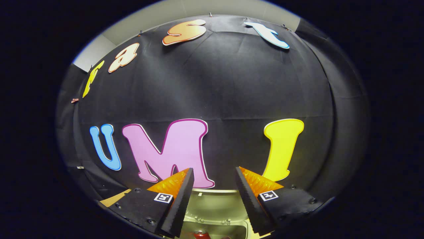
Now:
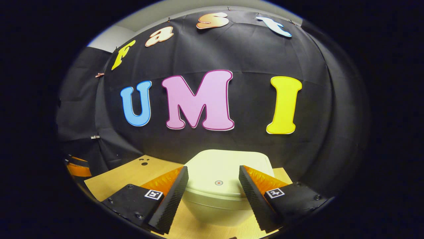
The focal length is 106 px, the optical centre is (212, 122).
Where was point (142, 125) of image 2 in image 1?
[117, 170]
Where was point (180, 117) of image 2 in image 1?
[150, 172]
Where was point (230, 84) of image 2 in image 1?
[205, 141]
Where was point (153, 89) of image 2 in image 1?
[116, 136]
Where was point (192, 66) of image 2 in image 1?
[153, 110]
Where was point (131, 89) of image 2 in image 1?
[97, 129]
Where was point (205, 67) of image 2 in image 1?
[169, 113]
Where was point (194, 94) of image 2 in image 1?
[159, 151]
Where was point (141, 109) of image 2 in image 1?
[110, 154]
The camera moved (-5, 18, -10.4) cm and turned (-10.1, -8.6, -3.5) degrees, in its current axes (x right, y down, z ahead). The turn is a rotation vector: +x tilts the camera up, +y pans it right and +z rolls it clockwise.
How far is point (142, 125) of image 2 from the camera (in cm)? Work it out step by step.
In image 1: (117, 170)
Lens distortion: too large to triangulate
Depth ≈ 55.8 cm
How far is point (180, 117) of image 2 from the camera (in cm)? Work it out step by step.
In image 1: (150, 172)
Lens distortion: too large to triangulate
Depth ≈ 49.8 cm
